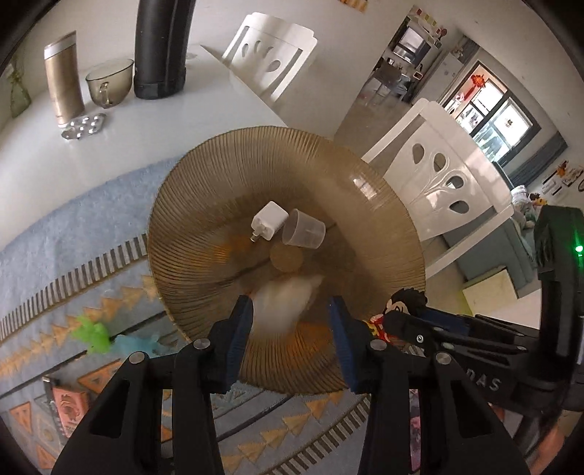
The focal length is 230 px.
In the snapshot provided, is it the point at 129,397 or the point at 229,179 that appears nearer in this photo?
the point at 129,397

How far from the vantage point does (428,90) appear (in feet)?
10.697

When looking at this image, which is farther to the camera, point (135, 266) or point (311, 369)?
point (135, 266)

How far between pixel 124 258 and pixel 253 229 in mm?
146

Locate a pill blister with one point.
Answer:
[84, 126]

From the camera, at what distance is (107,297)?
16.1 cm

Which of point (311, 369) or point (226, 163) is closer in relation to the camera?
point (311, 369)

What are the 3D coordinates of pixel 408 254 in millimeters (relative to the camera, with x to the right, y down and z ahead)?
(133, 12, 226)

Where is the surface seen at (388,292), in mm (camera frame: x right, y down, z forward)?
(110, 53, 227)

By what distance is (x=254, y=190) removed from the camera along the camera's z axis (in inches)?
10.12

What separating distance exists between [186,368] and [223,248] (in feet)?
0.562

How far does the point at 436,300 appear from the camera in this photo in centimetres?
130.7

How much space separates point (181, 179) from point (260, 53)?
0.572m

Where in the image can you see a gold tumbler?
[63, 84]

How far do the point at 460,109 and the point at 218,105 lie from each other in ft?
17.545

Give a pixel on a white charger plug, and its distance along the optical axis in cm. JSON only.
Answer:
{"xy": [268, 221], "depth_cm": 22.6}

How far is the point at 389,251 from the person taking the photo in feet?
0.800

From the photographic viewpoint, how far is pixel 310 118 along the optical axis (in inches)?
51.35

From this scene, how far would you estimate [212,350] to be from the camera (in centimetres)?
7.2

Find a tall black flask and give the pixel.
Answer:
[160, 48]

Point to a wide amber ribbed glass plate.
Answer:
(204, 204)

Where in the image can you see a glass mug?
(109, 82)

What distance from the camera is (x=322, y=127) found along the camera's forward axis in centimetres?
146.3
